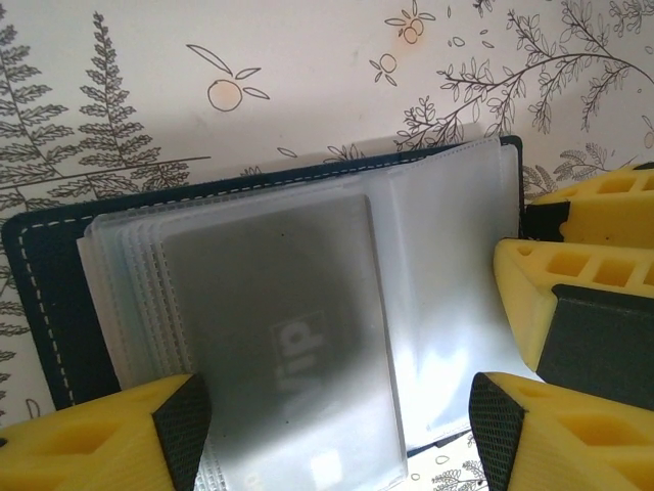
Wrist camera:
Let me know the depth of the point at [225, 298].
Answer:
9.8 cm
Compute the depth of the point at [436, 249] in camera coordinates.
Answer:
13.4 cm
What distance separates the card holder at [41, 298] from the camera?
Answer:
8.6 cm
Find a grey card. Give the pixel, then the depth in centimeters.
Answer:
[286, 338], 10.7 cm
